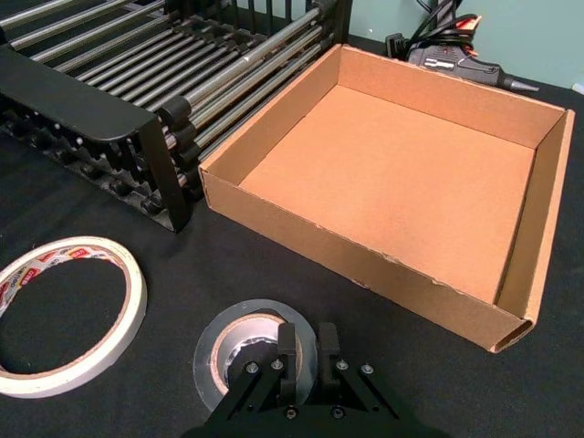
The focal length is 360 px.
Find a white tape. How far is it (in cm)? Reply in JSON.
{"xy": [59, 380], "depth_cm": 17.4}
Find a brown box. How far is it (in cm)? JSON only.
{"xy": [412, 178], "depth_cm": 27.8}
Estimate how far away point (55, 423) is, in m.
0.171
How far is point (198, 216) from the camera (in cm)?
25.3
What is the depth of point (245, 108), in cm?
25.6
